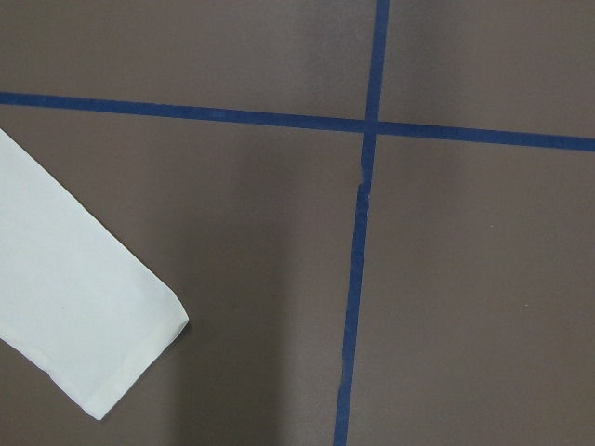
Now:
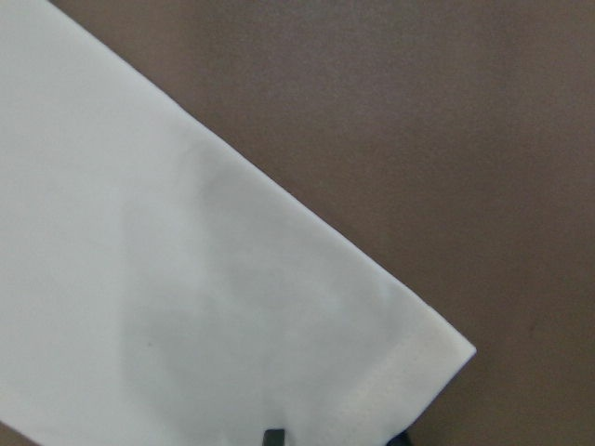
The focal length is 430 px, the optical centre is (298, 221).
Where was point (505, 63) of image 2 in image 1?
[221, 194]
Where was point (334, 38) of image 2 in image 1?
[149, 180]
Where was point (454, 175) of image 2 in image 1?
[198, 242]
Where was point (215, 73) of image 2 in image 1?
[98, 193]
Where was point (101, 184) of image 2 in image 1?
[47, 240]
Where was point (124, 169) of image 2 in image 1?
[57, 233]
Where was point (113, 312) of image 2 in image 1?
[50, 296]
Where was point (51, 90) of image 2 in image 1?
[27, 197]
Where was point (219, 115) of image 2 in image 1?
[99, 212]
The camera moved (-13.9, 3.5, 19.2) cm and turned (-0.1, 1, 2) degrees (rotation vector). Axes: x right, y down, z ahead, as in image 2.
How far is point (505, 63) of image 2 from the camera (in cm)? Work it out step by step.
In image 1: (221, 194)
Lens distortion: small
With the camera's turn undone = (221, 194) rotated by (0.1, -1, -2) degrees = (212, 196)
Shift in x = 212 - 505 = -293 px
Pixels from centre = 212 - 298 = -86 px
Depth = (focal length · move right - pixels from centre · move ahead) / shift = (430 · (-13.9) - (-86) · 19.2) / (-293) = (-5977 - (-1651.2)) / (-293) = -4325.8 / (-293) = 14.8 cm
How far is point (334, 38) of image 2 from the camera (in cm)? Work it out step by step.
In image 1: (149, 180)
Lens distortion: small
With the camera's turn undone = (149, 180) rotated by (0.1, -1, -2) degrees = (139, 184)
Shift in x = 139 - 334 = -195 px
Pixels from centre = 139 - 298 = -159 px
Depth = (focal length · move right - pixels from centre · move ahead) / shift = (430 · (-13.9) - (-159) · 19.2) / (-195) = (-5977 - (-3052.8)) / (-195) = -2924.2 / (-195) = 15.0 cm
